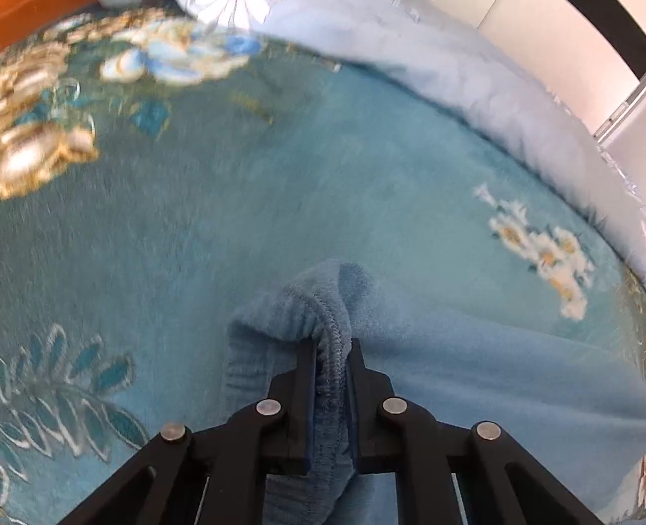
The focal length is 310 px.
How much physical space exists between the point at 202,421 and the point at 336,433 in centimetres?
5.7

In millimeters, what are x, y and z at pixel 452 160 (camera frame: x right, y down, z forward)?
(134, -106, 285)

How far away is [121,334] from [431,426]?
0.130m

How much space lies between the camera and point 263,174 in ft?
0.627

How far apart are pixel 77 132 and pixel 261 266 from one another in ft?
0.616

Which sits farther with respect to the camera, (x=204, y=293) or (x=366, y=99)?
(x=366, y=99)

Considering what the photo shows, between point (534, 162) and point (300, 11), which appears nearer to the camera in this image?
point (300, 11)

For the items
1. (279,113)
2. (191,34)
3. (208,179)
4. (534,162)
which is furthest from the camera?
(534,162)

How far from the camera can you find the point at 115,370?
106mm

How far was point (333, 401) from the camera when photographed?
102 millimetres

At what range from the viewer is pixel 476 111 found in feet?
1.064

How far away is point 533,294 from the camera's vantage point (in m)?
0.228

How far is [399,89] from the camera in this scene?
13.04 inches

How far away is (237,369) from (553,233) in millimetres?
373

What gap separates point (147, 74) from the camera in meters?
0.219

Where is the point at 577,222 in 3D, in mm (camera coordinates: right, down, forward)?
(393, -65, 349)

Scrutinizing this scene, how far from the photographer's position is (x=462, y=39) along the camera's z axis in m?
0.466

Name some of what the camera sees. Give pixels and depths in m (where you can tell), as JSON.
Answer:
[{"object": "light blue fleece garment", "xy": [476, 375], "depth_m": 0.150}, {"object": "orange wooden headboard", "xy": [2, 1]}]
